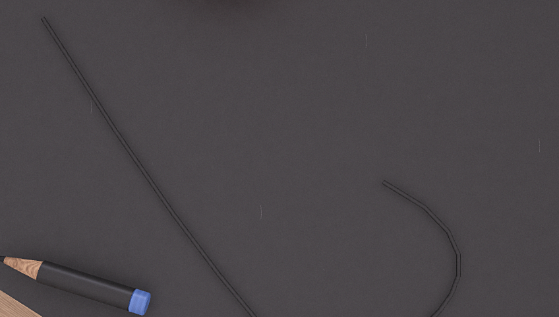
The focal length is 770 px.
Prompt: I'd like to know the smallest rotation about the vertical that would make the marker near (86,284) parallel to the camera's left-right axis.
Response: Around 17 deg.

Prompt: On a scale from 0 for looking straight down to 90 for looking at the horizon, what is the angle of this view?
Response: Around 3 deg.

